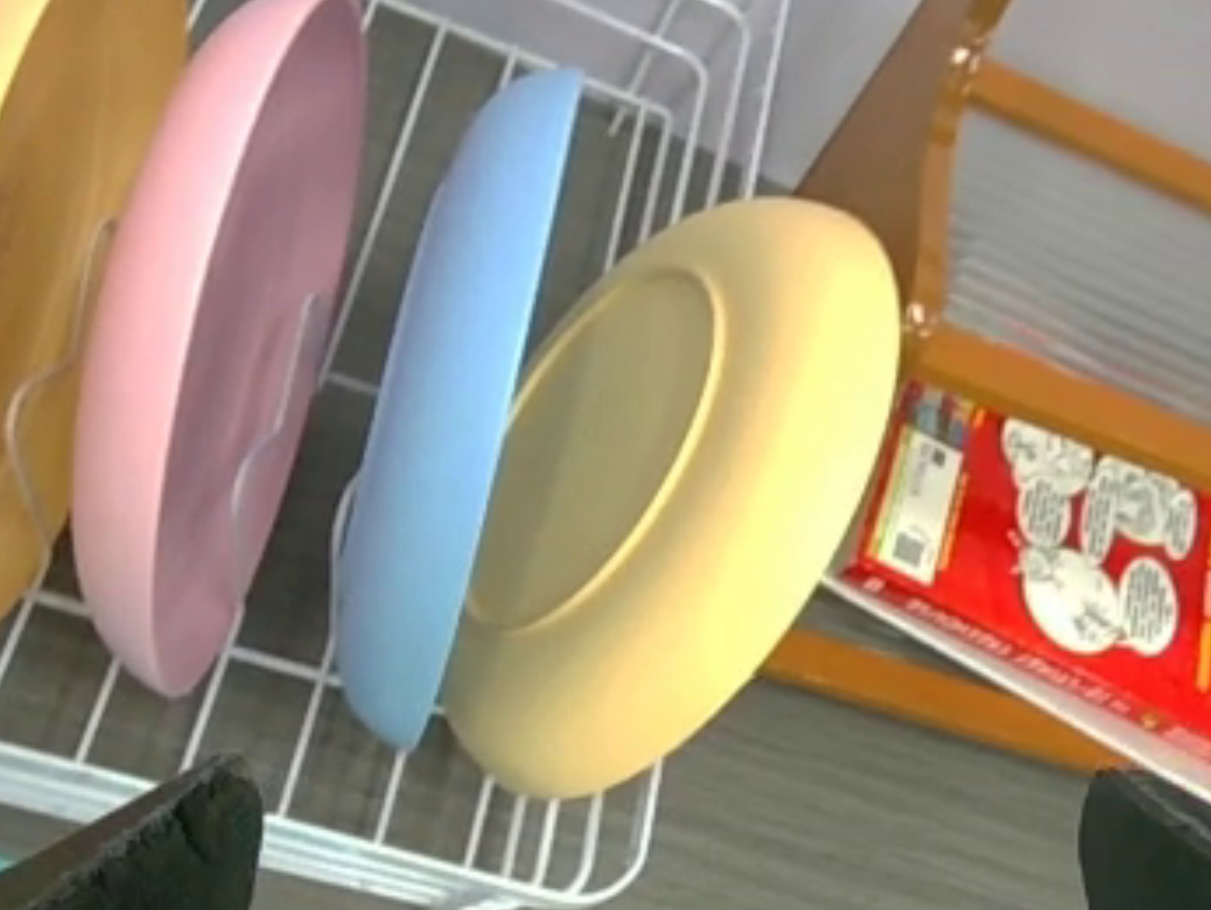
**Is the pink plate seen at (x=215, y=180) to the right of the light blue plate seen at (x=404, y=554) or to the left of it, in the image?**
left

**Tell me whether the pink plate seen at (x=215, y=180) needs to go down or up in the image to reach the light blue plate seen at (x=404, y=554).**
down

